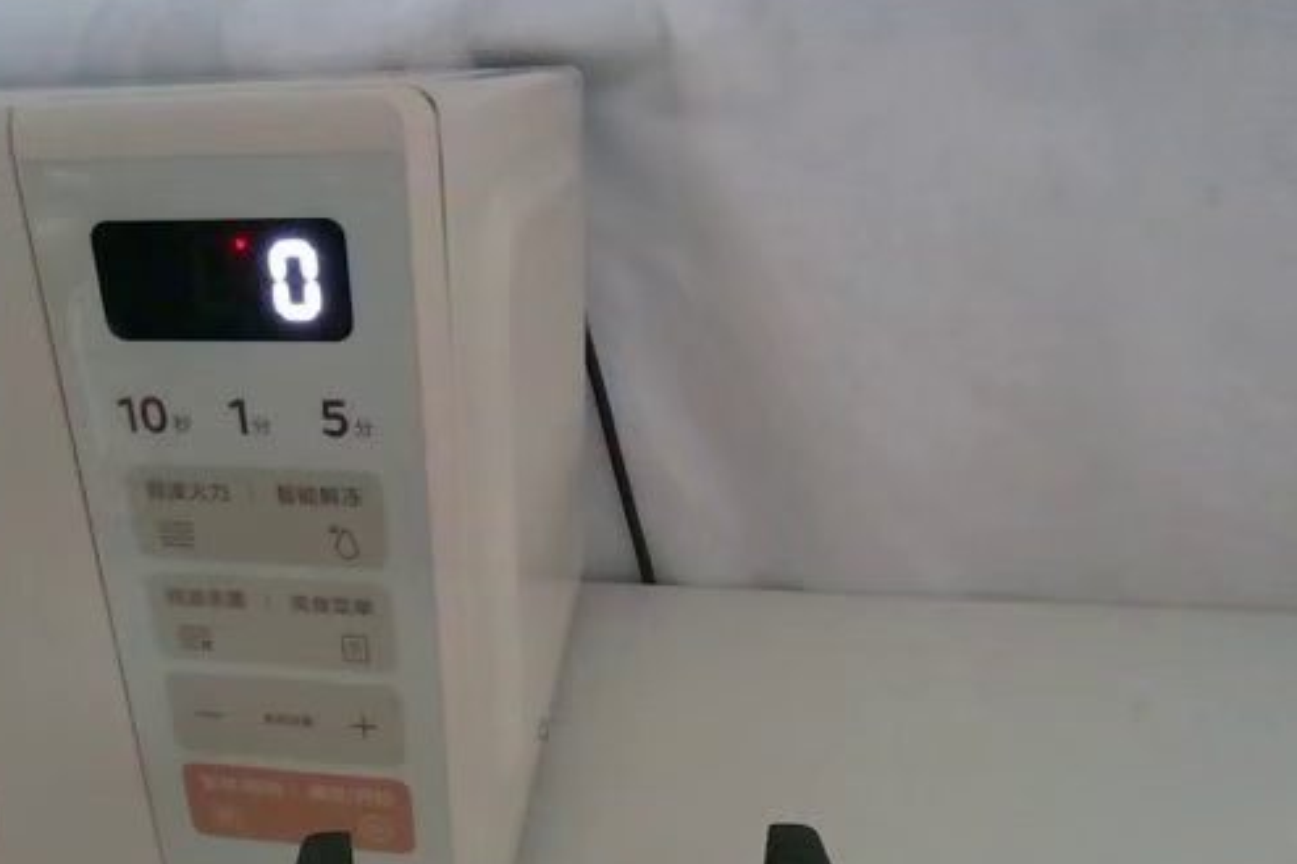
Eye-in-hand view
Please tell me the depth of the button at (250, 802) as seen from the camera.

10.1in.

What would a ruler say the button at (250, 802) is, lengthwise?

2.3in.

